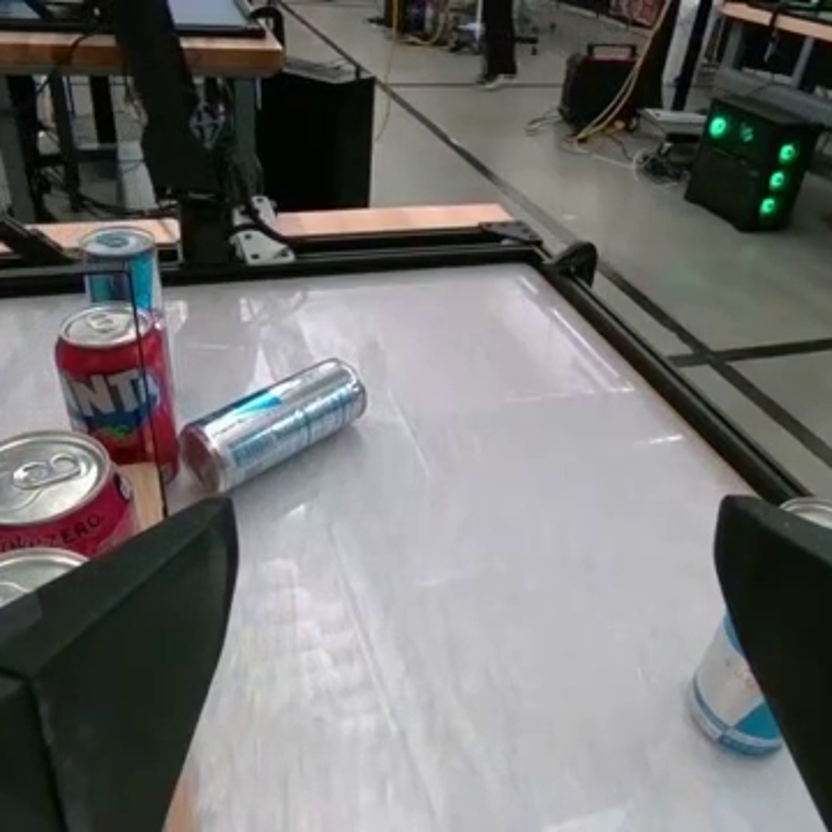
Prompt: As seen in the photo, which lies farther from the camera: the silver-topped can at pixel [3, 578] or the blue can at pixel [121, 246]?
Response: the blue can

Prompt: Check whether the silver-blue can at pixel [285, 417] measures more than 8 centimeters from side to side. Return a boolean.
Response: false

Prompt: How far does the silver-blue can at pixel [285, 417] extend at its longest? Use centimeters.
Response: 13.7 centimeters

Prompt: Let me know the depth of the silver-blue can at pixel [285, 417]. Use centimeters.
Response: 52.1 centimeters

